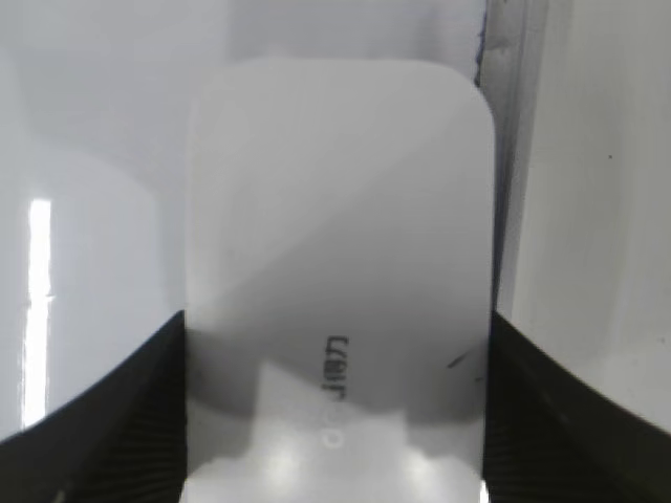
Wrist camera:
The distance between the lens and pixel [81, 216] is 17.4 cm.
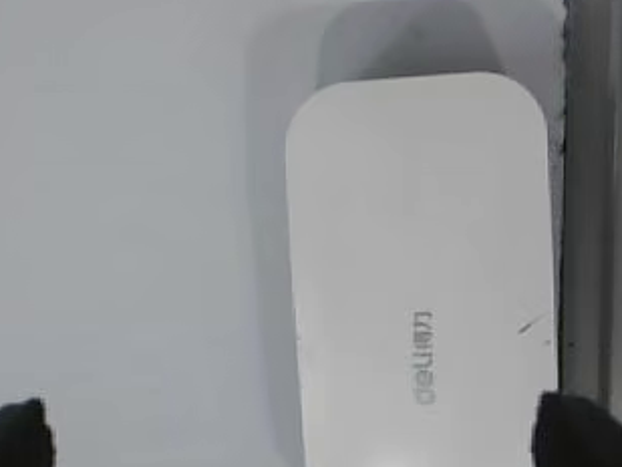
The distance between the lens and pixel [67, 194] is 26.6 cm.
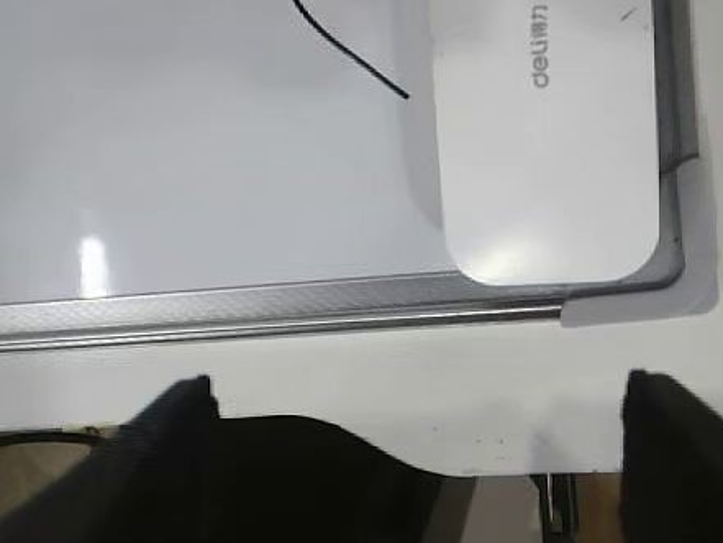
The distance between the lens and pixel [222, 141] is 27.9 cm.
